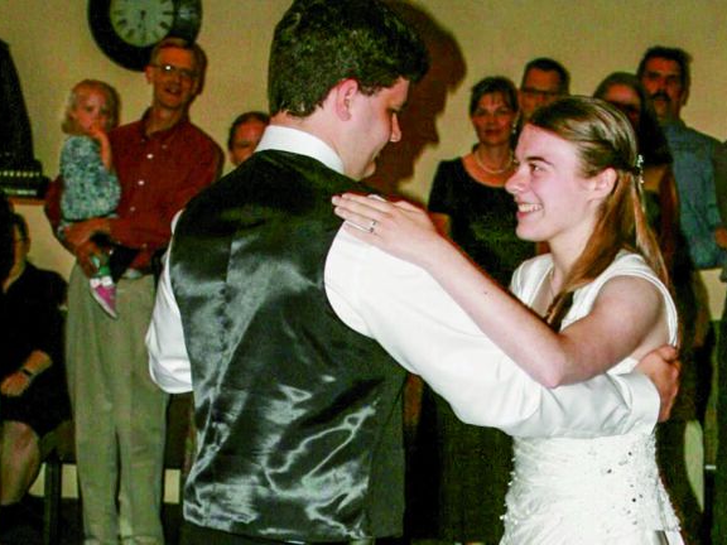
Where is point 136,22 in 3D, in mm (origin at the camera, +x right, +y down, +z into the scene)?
(-1097, -1213, 5985)

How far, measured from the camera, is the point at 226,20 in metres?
5.97

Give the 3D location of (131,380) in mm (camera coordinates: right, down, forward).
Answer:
(-862, 402, 4600)

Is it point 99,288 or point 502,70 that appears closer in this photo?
point 99,288

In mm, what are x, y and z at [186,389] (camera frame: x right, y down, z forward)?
(-320, 211, 2231)

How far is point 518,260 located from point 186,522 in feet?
8.72

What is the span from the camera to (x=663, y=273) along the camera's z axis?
2.47m

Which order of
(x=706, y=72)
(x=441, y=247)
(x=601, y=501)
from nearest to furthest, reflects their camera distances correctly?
(x=441, y=247)
(x=601, y=501)
(x=706, y=72)

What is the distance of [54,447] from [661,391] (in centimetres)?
315

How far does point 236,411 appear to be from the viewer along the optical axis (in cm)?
187

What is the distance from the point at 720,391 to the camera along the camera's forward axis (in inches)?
178

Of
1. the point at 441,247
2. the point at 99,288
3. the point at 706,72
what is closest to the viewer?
the point at 441,247

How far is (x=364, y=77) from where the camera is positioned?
6.33ft

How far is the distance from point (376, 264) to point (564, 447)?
740 mm

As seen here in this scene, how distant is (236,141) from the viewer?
5090mm

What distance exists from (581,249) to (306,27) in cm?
86

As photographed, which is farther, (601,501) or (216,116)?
(216,116)

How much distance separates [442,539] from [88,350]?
149 centimetres

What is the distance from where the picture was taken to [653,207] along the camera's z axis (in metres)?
4.45

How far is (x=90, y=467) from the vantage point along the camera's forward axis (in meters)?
4.57

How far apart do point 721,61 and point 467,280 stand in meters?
4.06

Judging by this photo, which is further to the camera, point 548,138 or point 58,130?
point 58,130

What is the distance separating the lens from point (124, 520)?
4561 mm
